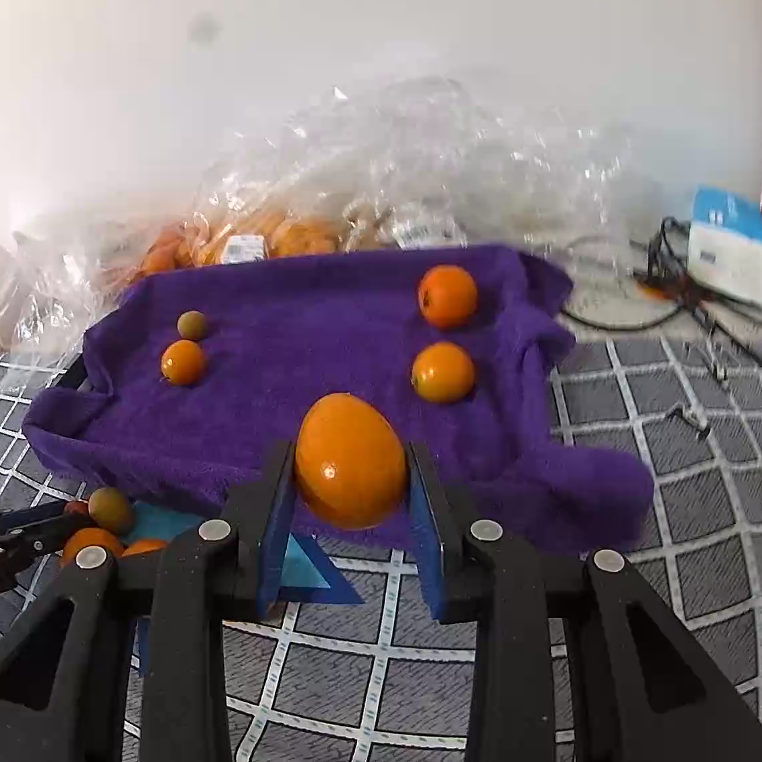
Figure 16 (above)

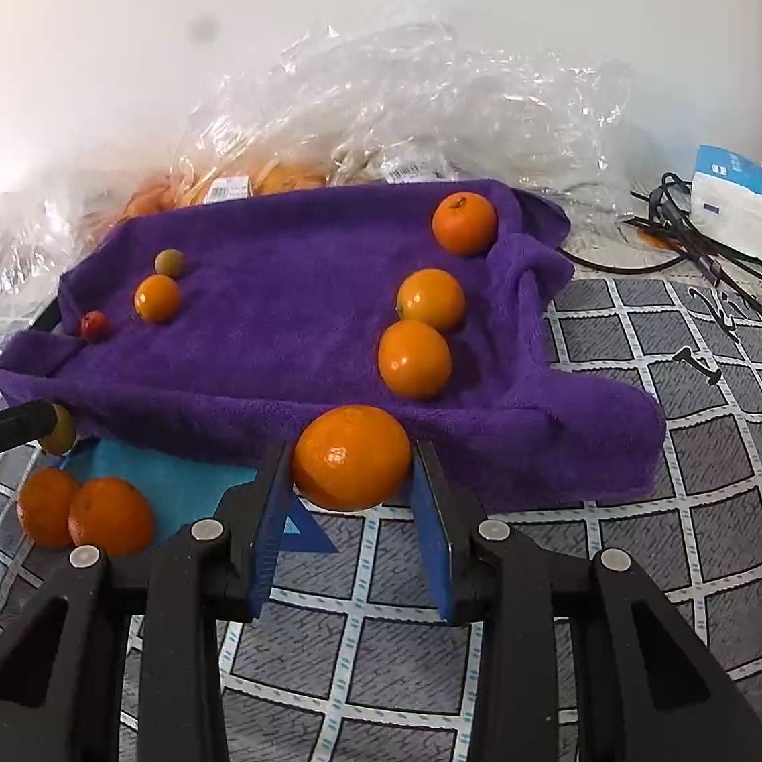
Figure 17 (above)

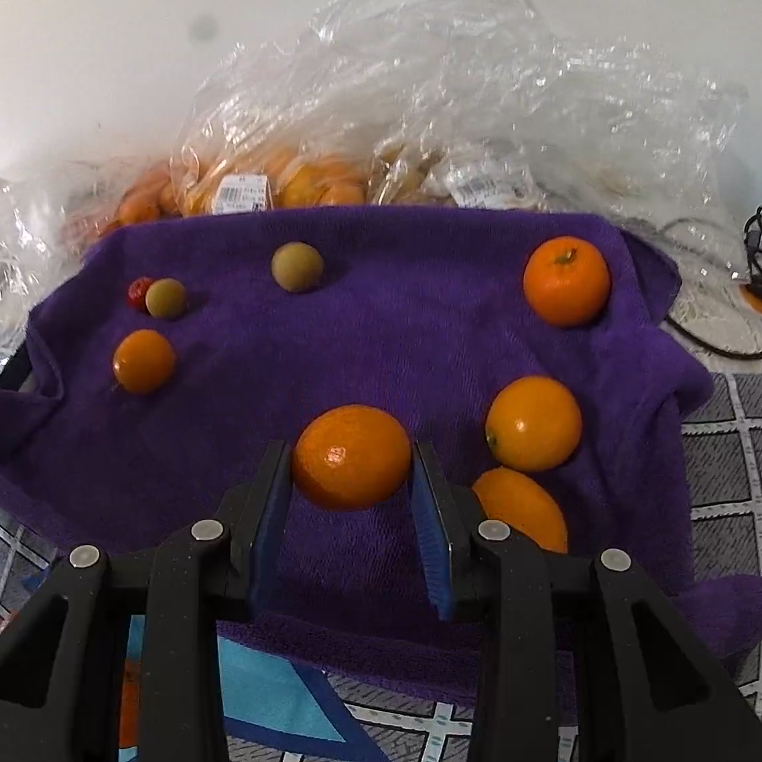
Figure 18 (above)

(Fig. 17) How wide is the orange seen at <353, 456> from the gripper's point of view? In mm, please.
33 millimetres
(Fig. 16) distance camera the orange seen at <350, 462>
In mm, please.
99 millimetres
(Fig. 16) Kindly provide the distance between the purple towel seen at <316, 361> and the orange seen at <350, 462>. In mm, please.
177 millimetres
